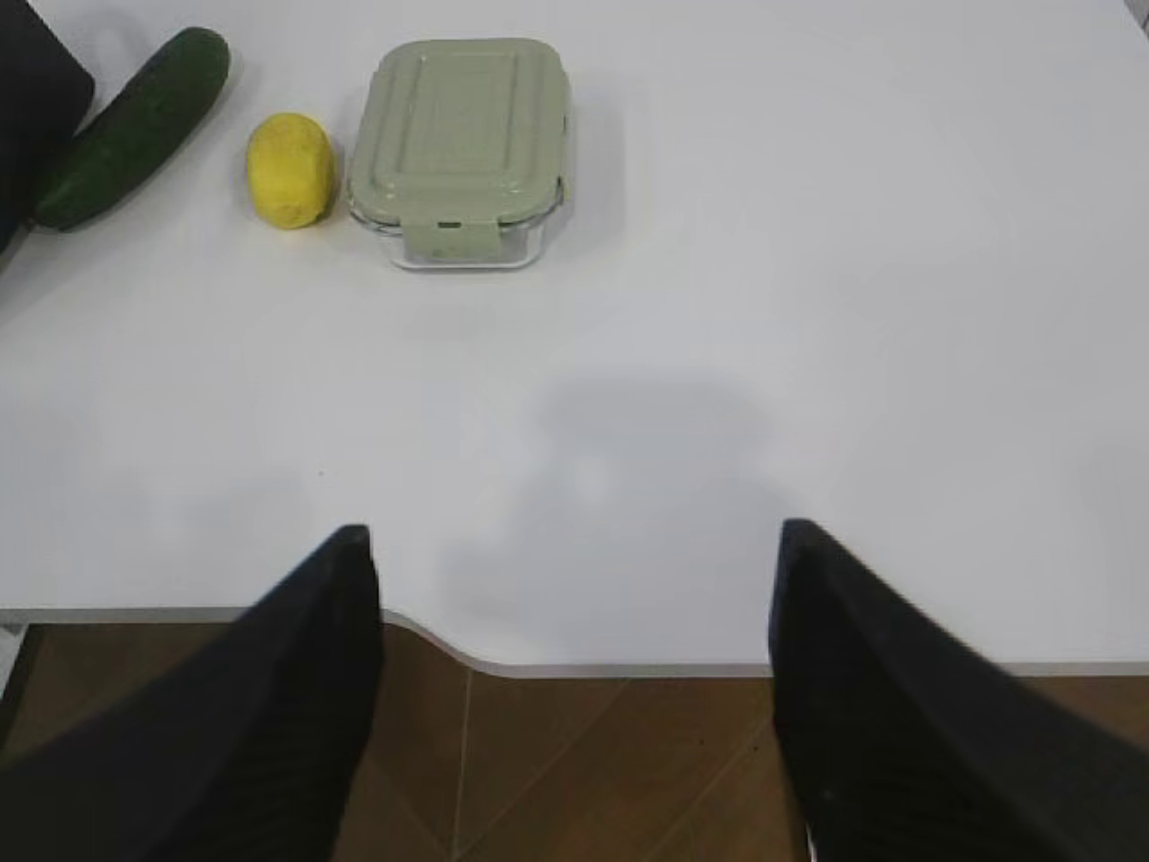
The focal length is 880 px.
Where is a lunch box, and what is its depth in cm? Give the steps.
Location: (460, 146)
Endpoints: (352, 153), (570, 153)
Size in pixels = 570 − 352 = 218 px
Real size ≈ 10.8 cm
Distance from the camera = focal length × real size / size in pixels = 880 × 10.8 / 218 = 43.6 cm
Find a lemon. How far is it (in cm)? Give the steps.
Location: (289, 171)
Endpoints: (292, 112), (292, 228)
Size in pixels = 228 − 112 = 116 px
Real size ≈ 6.5 cm
Distance from the camera = focal length × real size / size in pixels = 880 × 6.5 / 116 = 49.3 cm
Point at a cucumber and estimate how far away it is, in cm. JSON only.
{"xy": [131, 128], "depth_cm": 49.8}
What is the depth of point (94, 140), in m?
0.49
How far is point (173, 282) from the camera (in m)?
0.47
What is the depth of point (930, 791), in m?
0.07
